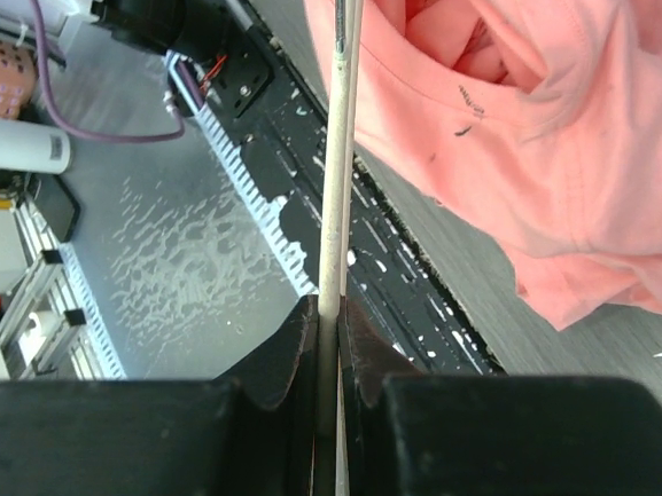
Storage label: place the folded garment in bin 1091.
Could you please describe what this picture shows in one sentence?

A wrist or gripper camera looks down past dark gripper parts at a crumpled salmon-pink piece of clothing on a grey surface, with a scuffed black rail, a metallic panel and a purple cable to the left.

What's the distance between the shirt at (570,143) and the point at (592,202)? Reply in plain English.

My estimate is 3.5 cm.

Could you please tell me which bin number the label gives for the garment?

The label gives bin 1091.

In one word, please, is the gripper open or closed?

Closed

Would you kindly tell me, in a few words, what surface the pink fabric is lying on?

A plain grey surface

